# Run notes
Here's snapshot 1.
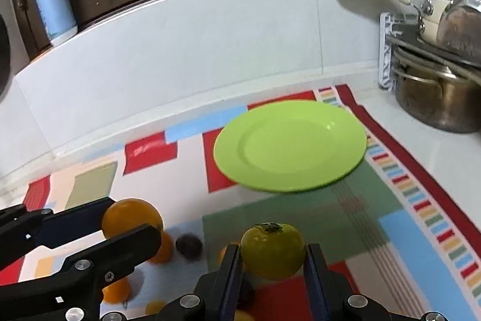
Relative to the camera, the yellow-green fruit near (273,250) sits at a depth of eleven centimetres.
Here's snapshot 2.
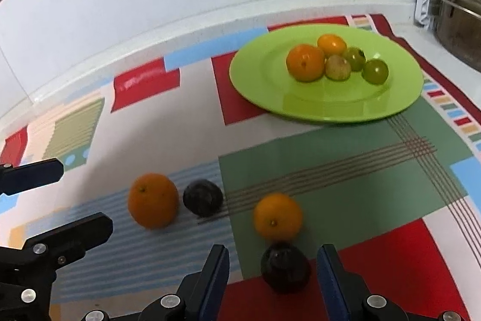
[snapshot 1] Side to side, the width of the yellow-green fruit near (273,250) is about three centimetres.
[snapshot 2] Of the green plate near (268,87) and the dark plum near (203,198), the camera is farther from the green plate.
